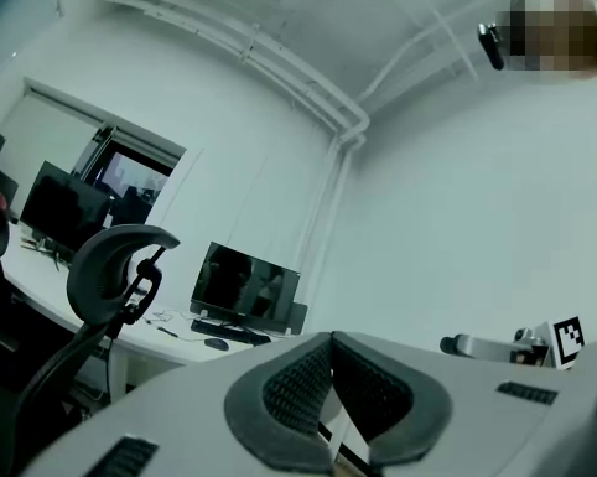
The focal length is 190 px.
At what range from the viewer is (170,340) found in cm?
63.1

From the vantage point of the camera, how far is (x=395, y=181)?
1.484 meters

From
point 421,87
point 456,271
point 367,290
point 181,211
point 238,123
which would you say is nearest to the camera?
point 456,271

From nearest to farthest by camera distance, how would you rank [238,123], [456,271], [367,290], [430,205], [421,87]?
[456,271], [430,205], [367,290], [238,123], [421,87]

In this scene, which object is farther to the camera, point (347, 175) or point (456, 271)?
point (347, 175)

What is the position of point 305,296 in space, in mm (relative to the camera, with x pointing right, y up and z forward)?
(48, -476, 1496)

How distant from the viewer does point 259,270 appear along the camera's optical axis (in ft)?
3.890

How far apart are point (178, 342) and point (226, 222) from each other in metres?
0.872

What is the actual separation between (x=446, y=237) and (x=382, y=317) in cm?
68.4

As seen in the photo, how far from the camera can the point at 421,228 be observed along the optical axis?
111.3 cm

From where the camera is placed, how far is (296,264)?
1461mm

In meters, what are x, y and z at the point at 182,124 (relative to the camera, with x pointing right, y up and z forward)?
(-0.904, 0.857, 1.236)

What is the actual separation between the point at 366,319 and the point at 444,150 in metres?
1.462

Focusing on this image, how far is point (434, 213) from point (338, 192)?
92.9 cm

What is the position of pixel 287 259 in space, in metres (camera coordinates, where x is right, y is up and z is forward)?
(-0.088, -0.171, 1.537)

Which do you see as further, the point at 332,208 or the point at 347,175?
the point at 347,175

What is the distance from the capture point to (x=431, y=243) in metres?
1.010

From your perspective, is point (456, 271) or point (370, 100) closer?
point (456, 271)

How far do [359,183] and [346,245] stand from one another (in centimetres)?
73.5

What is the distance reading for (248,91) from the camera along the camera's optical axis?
1505 mm

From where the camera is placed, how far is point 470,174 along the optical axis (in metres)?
0.899

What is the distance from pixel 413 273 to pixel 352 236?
2.448 ft

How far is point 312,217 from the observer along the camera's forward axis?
5.263 ft
